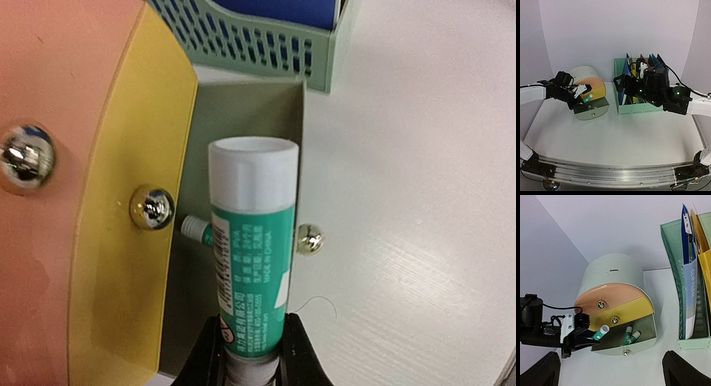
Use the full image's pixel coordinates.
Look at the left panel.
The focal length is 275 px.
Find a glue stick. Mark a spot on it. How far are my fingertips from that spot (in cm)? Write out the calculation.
Where the fingertips would meet: pixel (249, 330), depth ~ 9.3 cm
Glue stick: pixel (250, 241), depth ~ 5.2 cm
Forward = object depth - fingertip depth = 5.2 - 9.3 = -4.1 cm
Right of the fingertips ~ 0.0 cm
Down from the fingertips ~ -4.3 cm
Straight-line distance = sqrt(forward**2 + right**2 + down**2) = sqrt((-4.1)**2 + 0.0**2 + (-4.3)**2) = 5.9 cm
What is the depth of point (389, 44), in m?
0.28
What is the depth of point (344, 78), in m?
0.28
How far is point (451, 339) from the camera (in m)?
0.19
